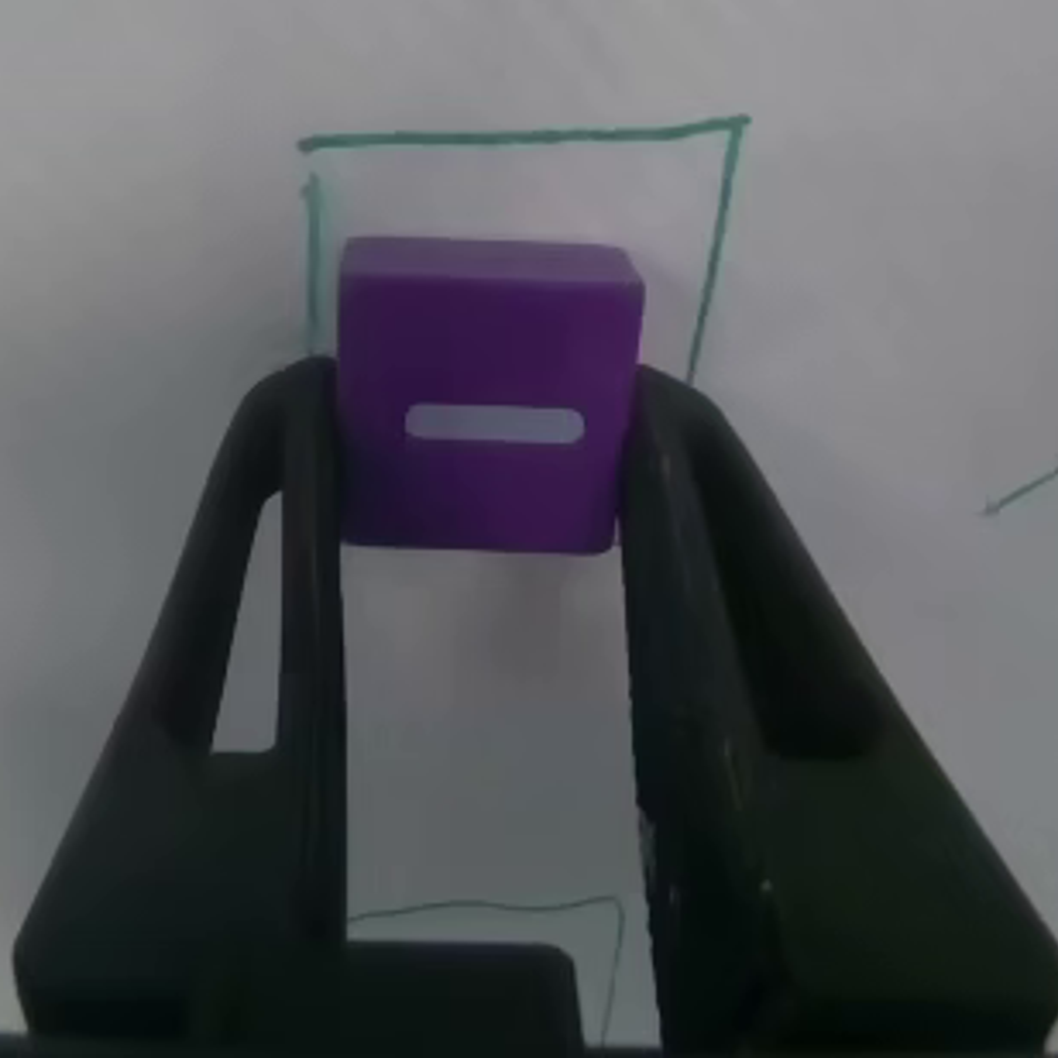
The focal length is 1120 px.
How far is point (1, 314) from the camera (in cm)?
12.4
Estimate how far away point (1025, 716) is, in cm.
15.1
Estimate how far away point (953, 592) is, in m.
0.14
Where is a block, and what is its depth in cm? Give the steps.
Pixel: (489, 324)
Edges: (337, 389), (629, 401)
Size in pixels = sqrt((629 - 337)^2 + (401 - 389)^2) = 292 px
Real size ≈ 2.9 cm
Depth = focal length * real size / size in pixels = 1120 * 2.9 / 292 = 11.1 cm
